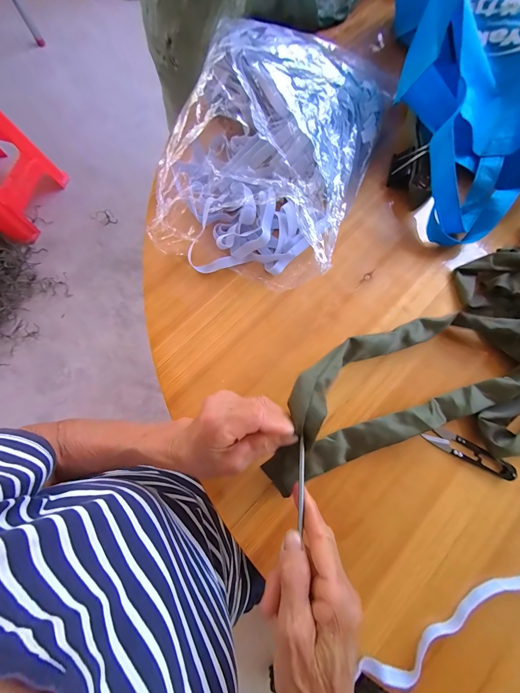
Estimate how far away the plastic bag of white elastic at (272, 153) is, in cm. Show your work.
Endpoints: (300, 31), (208, 273)
Actual size ≈ 32.0 cm
Apparent size = √((300 − 208)² + (273 − 31)²) = 259 px
Focal length ≈ 270 px
Distance from the camera = focal length × actual size / apparent size = 270 × 32.0 / 259 = 33.4 cm
